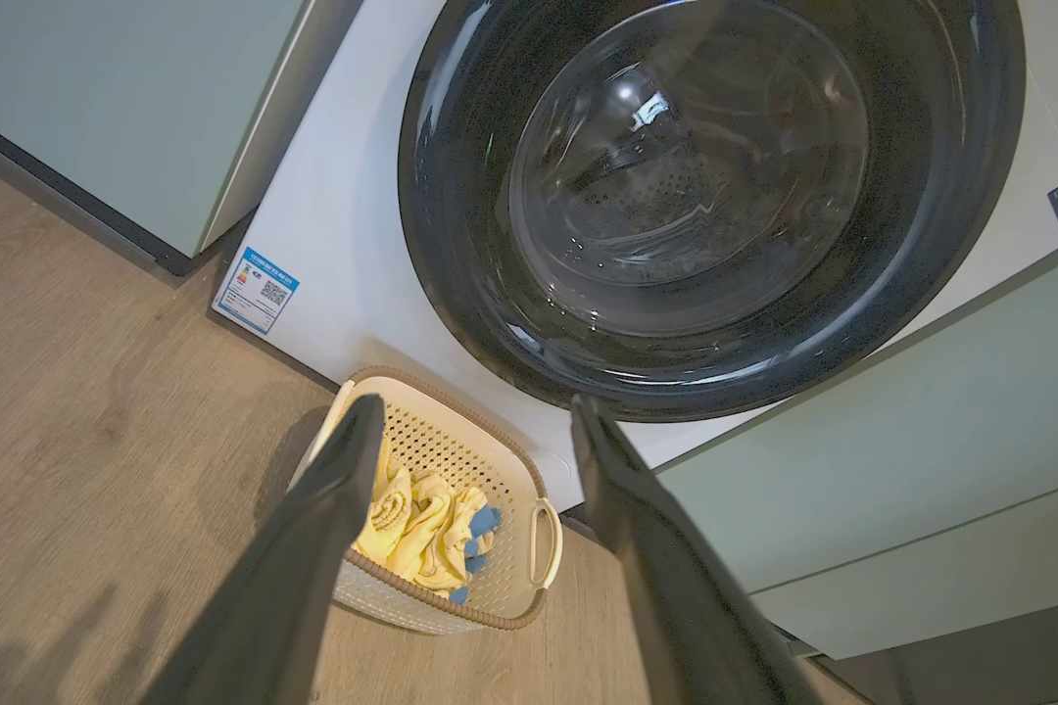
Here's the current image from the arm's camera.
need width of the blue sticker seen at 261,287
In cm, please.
I'd say 6.9 cm.
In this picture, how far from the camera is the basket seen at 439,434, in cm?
I'd say 62.2 cm.
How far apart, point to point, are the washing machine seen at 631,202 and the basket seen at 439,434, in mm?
Looks like 360 mm.
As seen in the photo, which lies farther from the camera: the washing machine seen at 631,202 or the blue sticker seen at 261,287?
The blue sticker is deeper.
